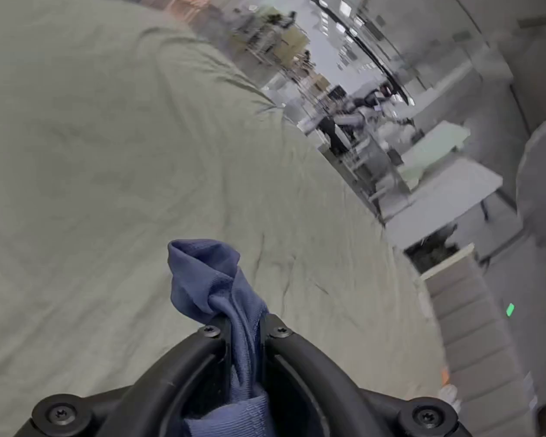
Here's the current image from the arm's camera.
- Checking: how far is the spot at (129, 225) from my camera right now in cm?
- 22.5 cm
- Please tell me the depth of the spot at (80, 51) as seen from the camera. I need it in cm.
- 27.0 cm
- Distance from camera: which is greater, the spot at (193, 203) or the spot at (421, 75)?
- the spot at (421, 75)
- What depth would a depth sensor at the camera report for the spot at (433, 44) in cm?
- 526.3 cm
